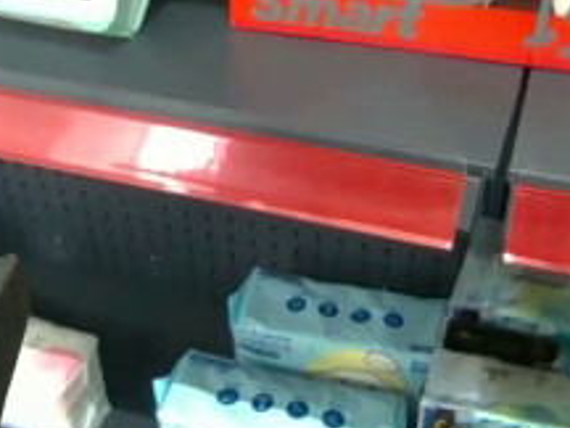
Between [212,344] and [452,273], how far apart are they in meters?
0.258

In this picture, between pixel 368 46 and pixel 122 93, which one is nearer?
pixel 122 93

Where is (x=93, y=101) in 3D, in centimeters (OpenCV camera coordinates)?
(-10.5, -6.0, 48.3)

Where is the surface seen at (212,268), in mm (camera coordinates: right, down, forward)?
(-75, 57, 875)

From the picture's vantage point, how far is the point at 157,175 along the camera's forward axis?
480 mm

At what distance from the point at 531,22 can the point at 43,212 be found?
0.558 meters

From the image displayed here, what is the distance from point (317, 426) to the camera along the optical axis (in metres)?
0.686

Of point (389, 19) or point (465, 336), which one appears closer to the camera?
point (389, 19)

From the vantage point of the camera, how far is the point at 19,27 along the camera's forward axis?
54.8 centimetres

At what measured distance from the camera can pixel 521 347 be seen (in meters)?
0.638

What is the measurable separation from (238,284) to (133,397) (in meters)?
0.153

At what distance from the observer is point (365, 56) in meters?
0.539

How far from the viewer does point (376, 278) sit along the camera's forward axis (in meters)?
0.815

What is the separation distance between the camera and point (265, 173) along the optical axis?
46.5 centimetres

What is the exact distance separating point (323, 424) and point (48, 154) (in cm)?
32.3

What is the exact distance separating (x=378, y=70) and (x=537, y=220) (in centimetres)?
14.1

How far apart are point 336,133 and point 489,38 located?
0.134m

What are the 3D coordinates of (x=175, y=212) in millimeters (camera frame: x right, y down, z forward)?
(-108, 1, 851)

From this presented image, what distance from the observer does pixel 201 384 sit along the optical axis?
2.343ft

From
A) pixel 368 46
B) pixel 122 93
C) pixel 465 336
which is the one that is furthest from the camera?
pixel 465 336

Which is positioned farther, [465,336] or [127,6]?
[465,336]

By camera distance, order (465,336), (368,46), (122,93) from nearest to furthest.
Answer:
(122,93), (368,46), (465,336)

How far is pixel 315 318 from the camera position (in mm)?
755
